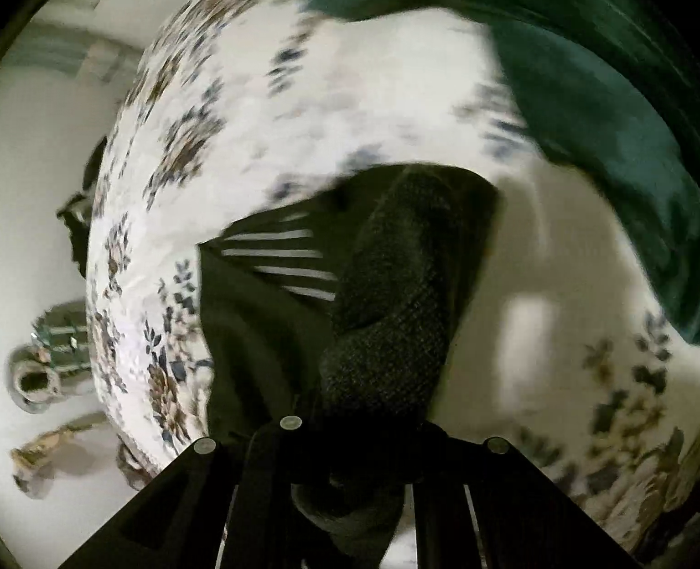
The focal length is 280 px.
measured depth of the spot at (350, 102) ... 274 millimetres.
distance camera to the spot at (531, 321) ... 208 millimetres.
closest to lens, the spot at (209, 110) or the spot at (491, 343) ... The spot at (491, 343).
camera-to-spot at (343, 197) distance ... 275 millimetres.
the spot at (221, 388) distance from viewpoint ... 339 millimetres.
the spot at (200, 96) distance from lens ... 395 millimetres.
